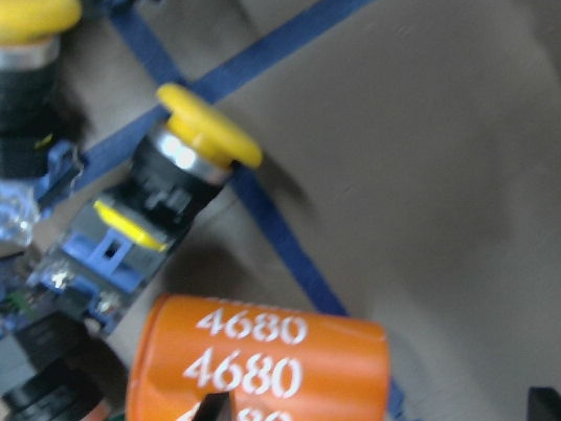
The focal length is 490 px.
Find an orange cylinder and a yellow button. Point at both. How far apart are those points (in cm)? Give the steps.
Orange cylinder: pixel (306, 374), depth: about 15.5 cm
Yellow button: pixel (196, 123), depth: about 14.3 cm
Difference in the image plane: about 8.4 cm
Depth difference = 15.5 - 14.3 = 1.2 cm
Distance = sqrt(difference in the image plane^2 + depth difference^2) = sqrt(8.4^2 + 1.2^2) = 8.5 cm
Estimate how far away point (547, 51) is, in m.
0.185
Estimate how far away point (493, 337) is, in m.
0.206
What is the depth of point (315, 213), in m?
0.188
